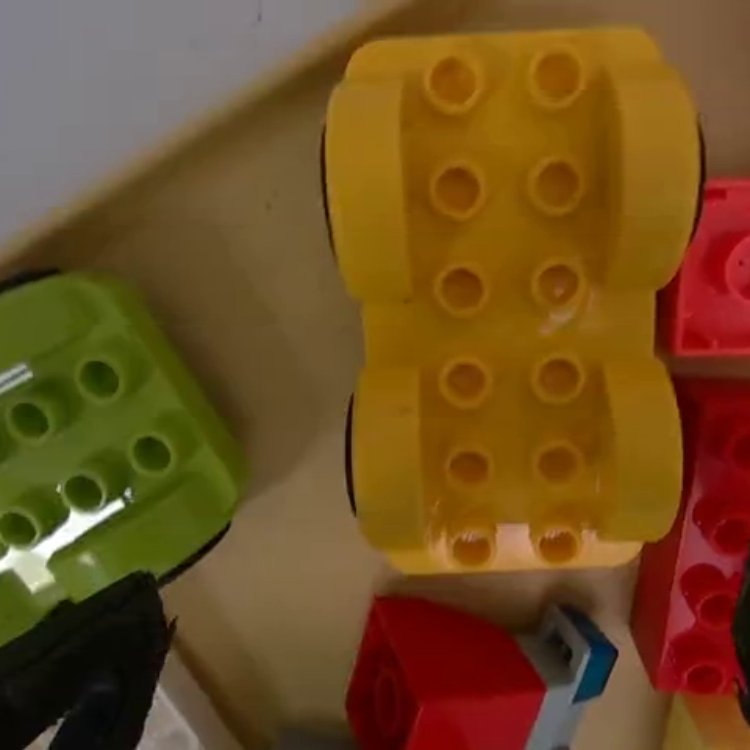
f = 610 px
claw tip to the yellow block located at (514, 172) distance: 7.0 centimeters
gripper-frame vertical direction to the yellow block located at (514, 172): up
